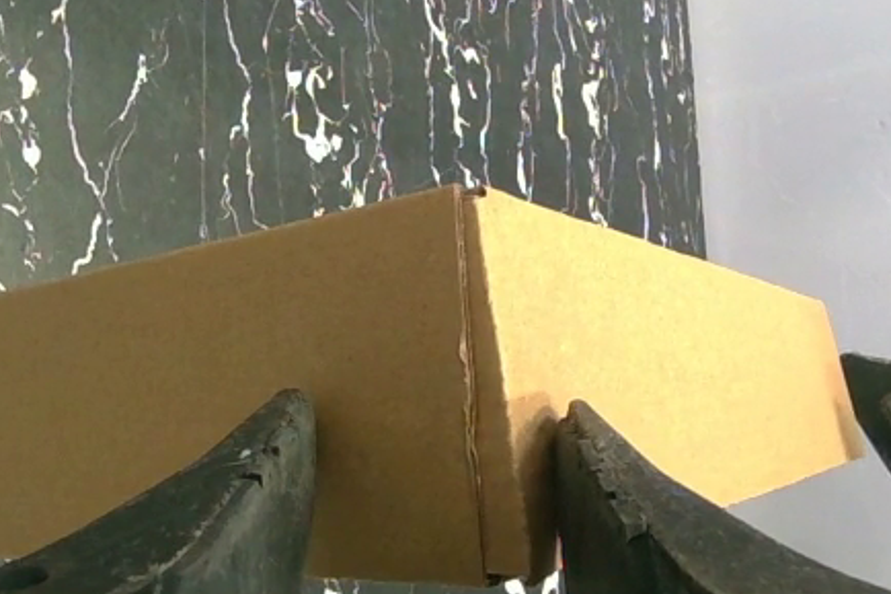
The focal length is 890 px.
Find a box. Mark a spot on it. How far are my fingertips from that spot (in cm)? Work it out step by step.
Where the fingertips would meet: pixel (429, 410), depth ≈ 14.9 cm
Box: pixel (450, 307), depth ≈ 13.7 cm
Ahead = object depth - fingertip depth = 13.7 - 14.9 = -1.2 cm
Right of the fingertips ≈ 0.3 cm
Down from the fingertips ≈ -1.7 cm
Straight-line distance = sqrt(ahead^2 + right^2 + down^2) = sqrt((-1.2)^2 + 0.3^2 + (-1.7)^2) = 2.1 cm
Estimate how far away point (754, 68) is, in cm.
84.9
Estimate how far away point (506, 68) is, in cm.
53.2
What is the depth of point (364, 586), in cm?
38.1
